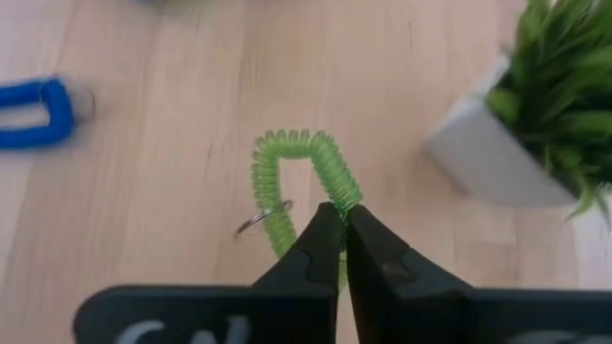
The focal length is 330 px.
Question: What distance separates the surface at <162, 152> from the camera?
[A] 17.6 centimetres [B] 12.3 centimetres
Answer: A

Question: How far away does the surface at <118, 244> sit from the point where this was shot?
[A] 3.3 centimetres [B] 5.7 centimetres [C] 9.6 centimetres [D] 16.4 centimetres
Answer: D

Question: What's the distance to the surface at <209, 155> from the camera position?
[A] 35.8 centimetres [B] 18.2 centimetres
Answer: B

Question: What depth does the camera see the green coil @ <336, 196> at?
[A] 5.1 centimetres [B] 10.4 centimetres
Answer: B

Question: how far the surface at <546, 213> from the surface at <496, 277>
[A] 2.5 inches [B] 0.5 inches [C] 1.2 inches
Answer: A

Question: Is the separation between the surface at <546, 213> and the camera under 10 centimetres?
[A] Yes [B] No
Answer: B

